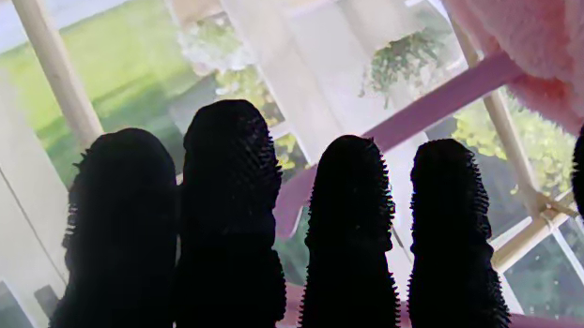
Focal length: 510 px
What depth does the camera see the point at (163,106) at?
[1] 0.518 m
[2] 0.726 m
=> 1
Compare the point at (143,68) with the point at (98,283): which one is closer to the camera?
[1] the point at (143,68)
[2] the point at (98,283)
=> 2
How far is it from the point at (119,40) over to the point at (163,106)?
[1] 0.157 m
[2] 0.075 m
[3] 0.036 m
[4] 0.330 m
=> 2
Distance between the point at (98,283) and the point at (143,68) please
[1] 0.272 m
[2] 0.454 m
[3] 0.097 m
[4] 0.162 m
=> 2
If you measured straight from the point at (250,224) to the point at (126,297) with a ruler, what would you get?
[1] 0.107 m
[2] 0.051 m
[3] 0.012 m
[4] 0.025 m
=> 4
Let me know the depth of the point at (15,60).
[1] 0.514 m
[2] 1.067 m
=> 1
